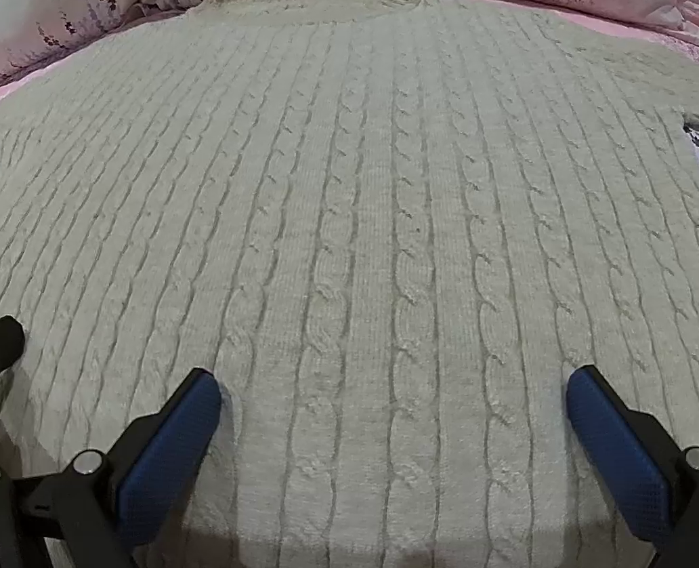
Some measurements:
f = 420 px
Estimate how far the spot at 460,369 lies from the spot at 386,61 in the physical scene.
Answer:
20.0 cm.
Find out if the spot at 386,61 is farther than 13 cm from the camera
True or false?
Answer:
True.
Distance of the spot at 560,337 from the lens?
Answer:
11.2 cm.
From the camera, how far is the spot at 93,74?
Answer:
27.9 cm.
which is nearer, the spot at 377,114 or the spot at 460,369
Answer:
The spot at 460,369.
Give the depth of the spot at 175,168 relative to the camera.
Answer:
17.8 cm.
Give the depth of the spot at 237,485 relative to the camera.
Answer:
9.7 cm.
Kindly provide the distance between the spot at 560,337 and the spot at 93,74.
Answer:
38.7 cm.
